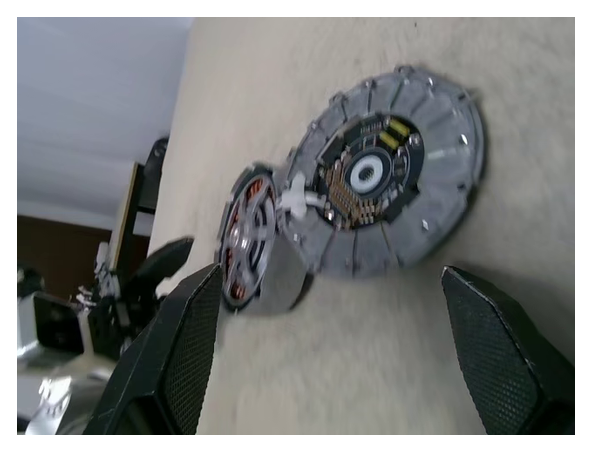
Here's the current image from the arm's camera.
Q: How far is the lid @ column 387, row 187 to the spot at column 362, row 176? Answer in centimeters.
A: Roughly 1.3 centimeters.
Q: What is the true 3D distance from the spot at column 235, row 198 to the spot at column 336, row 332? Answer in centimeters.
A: Roughly 10.6 centimeters.
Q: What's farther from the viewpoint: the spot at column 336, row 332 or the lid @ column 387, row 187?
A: The spot at column 336, row 332.
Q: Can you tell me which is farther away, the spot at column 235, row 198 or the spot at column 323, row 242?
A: The spot at column 235, row 198.
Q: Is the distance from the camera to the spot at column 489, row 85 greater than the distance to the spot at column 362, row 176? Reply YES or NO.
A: NO.
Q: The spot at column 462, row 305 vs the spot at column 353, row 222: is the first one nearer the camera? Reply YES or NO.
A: YES.
